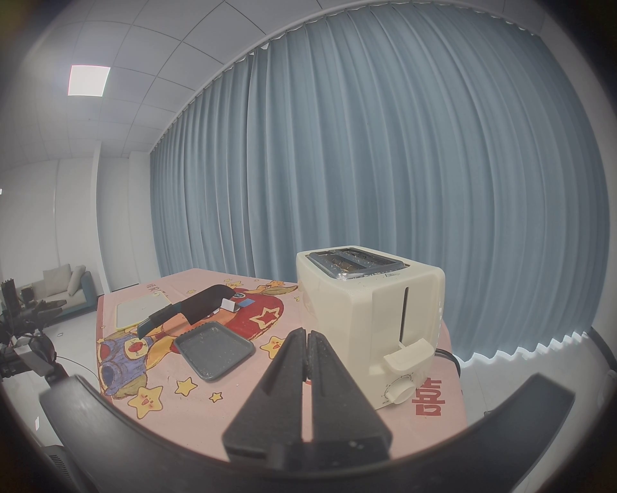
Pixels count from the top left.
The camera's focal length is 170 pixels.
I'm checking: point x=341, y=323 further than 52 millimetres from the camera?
Yep

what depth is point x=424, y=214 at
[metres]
Looks like 0.796 metres.

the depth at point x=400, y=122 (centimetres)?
Looks like 74.5 centimetres.

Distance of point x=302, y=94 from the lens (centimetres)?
Depth: 93.2 centimetres.

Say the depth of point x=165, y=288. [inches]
22.5 inches or so.

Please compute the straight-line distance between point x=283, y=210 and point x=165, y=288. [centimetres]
It's about 87.1 centimetres.

